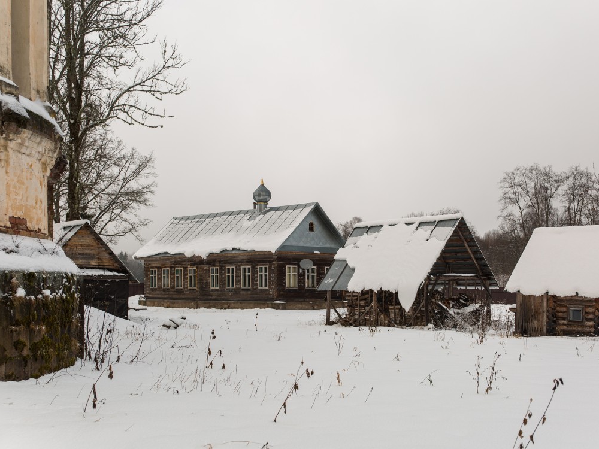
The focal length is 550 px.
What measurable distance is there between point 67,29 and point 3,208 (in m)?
12.0

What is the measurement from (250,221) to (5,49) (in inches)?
962

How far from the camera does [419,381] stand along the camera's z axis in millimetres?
6748

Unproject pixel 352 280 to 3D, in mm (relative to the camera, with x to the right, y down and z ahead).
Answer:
(1635, 1726, 16919)

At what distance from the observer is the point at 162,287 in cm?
3301

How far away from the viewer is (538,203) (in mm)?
41366

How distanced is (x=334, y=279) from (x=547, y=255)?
20.9ft

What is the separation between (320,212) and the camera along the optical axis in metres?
29.9

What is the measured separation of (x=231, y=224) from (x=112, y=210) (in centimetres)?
877

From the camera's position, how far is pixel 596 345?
36.7 feet

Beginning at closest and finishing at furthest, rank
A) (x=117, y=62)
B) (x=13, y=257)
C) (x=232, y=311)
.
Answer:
(x=13, y=257) < (x=117, y=62) < (x=232, y=311)

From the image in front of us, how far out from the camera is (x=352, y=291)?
17.6m

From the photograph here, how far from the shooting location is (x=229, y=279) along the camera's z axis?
29.6 m

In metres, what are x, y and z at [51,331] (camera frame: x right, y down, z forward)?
(-2.91, 1.27, 6.55)

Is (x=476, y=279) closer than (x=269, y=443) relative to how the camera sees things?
No

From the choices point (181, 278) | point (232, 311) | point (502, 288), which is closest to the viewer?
point (232, 311)

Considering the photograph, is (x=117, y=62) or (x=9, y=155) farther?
(x=117, y=62)

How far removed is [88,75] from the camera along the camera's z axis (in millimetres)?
17236

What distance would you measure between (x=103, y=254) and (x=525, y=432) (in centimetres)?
1425

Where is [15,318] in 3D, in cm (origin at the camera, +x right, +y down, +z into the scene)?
(-305, 101, 599)

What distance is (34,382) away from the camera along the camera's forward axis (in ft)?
19.3

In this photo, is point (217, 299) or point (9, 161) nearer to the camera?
point (9, 161)

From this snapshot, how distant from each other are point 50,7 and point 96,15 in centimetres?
143
